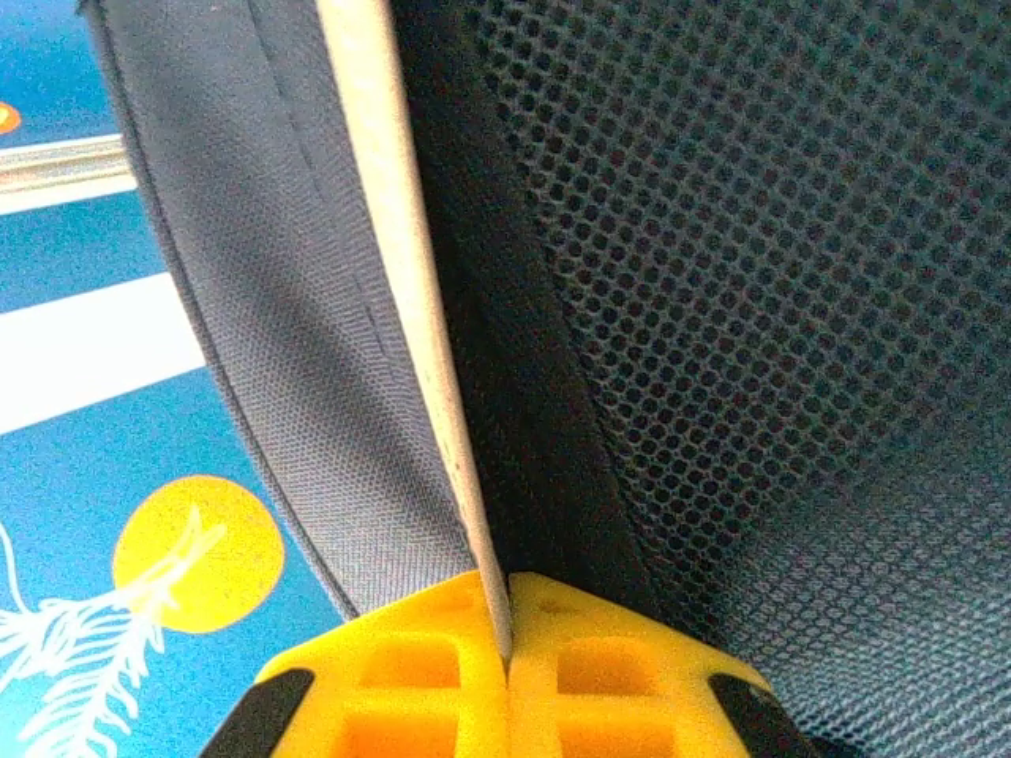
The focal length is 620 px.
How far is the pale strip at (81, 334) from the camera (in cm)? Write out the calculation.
True size ≈ 11.2 cm
Edge pixels: (69, 297), (103, 400)
Size in pixels = √((103 - 69)² + (400 - 297)²) = 108 px
Depth = focal length · true size / size in pixels = 620 · 11.2 / 108 = 64.3 cm
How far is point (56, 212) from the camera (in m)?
0.633
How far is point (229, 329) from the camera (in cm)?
12.0
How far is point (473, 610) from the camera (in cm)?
7.7
